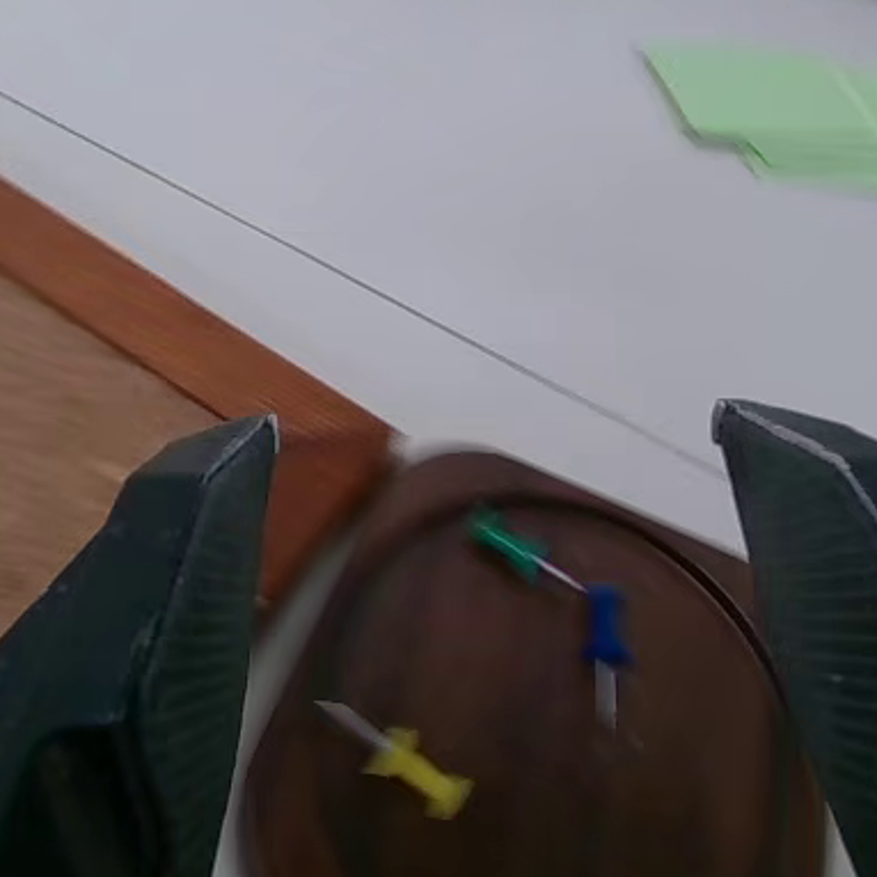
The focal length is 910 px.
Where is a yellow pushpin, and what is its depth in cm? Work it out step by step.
Location: (394, 749)
Edges: (316, 702), (464, 802)
Apparent span = √((464 - 316)² + (802 - 702)²) = 179 px
Physical span ≈ 2.8 cm
Depth = focal length × physical span / apparent span = 910 × 2.8 / 179 = 14.2 cm
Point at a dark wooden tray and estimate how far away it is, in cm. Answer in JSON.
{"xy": [694, 800], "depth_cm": 14.8}
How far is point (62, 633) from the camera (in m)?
0.064
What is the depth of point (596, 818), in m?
0.143
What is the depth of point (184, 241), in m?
0.218
